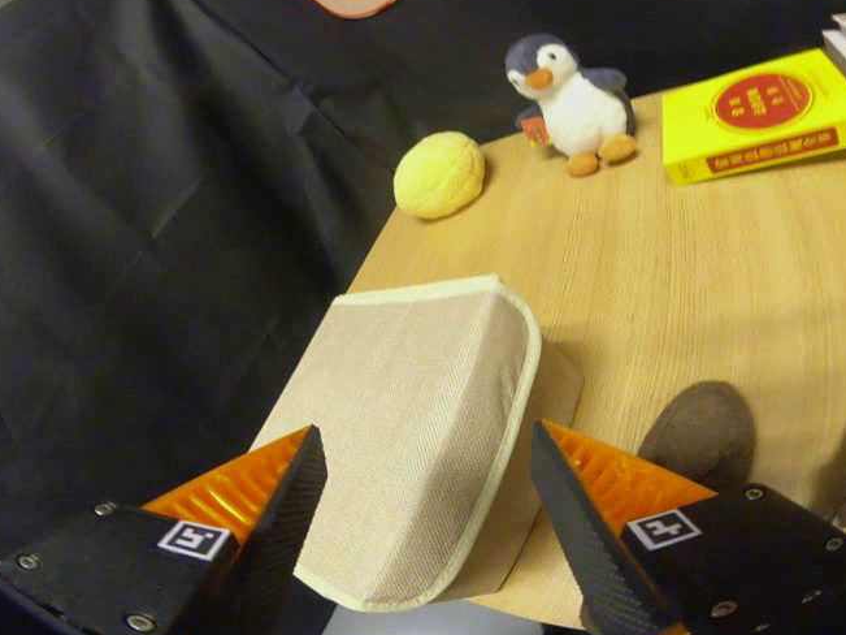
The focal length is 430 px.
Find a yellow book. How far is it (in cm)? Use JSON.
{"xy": [750, 108], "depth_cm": 34.9}
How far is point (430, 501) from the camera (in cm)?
18.6
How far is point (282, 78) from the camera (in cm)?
106.5
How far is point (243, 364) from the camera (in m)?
0.919
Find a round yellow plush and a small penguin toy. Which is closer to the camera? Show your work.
Round yellow plush: pixel (438, 173), depth ≈ 66.3 cm
Small penguin toy: pixel (577, 119), depth ≈ 52.5 cm
Comparison: 52.5 < 66.3
Closer: small penguin toy
